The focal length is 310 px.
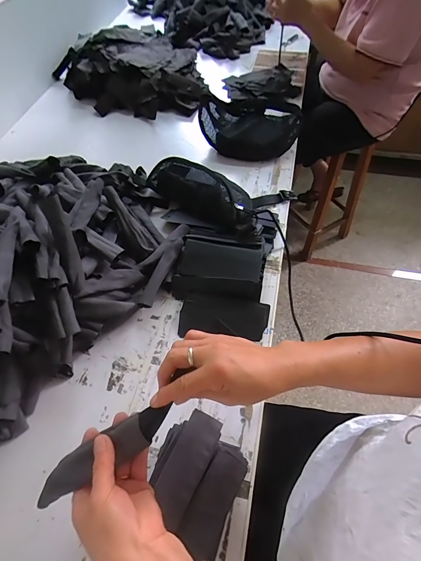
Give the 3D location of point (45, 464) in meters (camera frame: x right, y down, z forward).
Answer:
(-0.248, 0.277, 0.472)

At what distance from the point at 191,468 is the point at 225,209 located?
0.47 m

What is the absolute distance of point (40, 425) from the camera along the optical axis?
50.1 centimetres

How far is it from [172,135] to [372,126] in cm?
66.9

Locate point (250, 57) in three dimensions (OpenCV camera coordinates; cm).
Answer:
(14.8, -81.4, 114.6)

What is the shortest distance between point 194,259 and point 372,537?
0.46 m

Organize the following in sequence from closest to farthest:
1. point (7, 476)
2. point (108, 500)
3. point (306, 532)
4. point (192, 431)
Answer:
point (108, 500), point (306, 532), point (192, 431), point (7, 476)

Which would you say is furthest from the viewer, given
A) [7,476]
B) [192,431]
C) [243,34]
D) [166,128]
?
[243,34]

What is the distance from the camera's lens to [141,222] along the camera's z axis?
68.9cm

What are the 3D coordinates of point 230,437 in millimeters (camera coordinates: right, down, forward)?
(31, 240, 481)

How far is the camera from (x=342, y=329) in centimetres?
137.8

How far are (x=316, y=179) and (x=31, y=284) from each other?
143.5cm

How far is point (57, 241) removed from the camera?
48.1cm

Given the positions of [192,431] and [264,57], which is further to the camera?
[264,57]

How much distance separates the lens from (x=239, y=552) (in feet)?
1.34

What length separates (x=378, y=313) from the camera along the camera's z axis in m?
1.43

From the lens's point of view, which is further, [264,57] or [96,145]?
[264,57]

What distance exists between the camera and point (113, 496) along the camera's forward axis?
11.80 inches

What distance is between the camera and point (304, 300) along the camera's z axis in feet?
4.89

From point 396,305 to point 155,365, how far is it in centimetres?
130.1

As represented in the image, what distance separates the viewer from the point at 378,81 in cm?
92.2

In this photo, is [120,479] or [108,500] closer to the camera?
[108,500]

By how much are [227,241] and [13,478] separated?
0.52m
